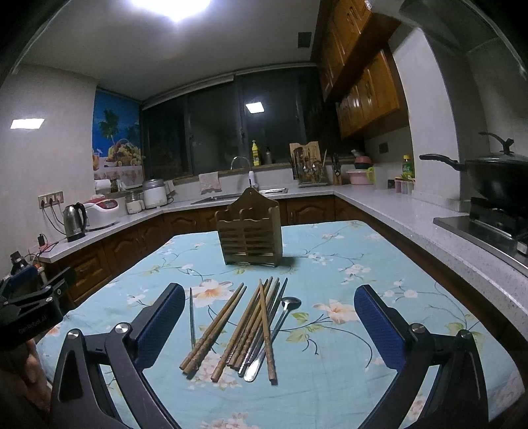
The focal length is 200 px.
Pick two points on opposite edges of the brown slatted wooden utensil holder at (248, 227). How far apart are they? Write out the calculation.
True size ≈ 19.0 cm
Edges: (245, 190), (251, 263)
Apparent size = sqrt((251 - 245)^2 + (263 - 190)^2) = 73 px
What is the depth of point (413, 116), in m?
0.67
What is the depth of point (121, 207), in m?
1.68
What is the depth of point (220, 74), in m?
1.87
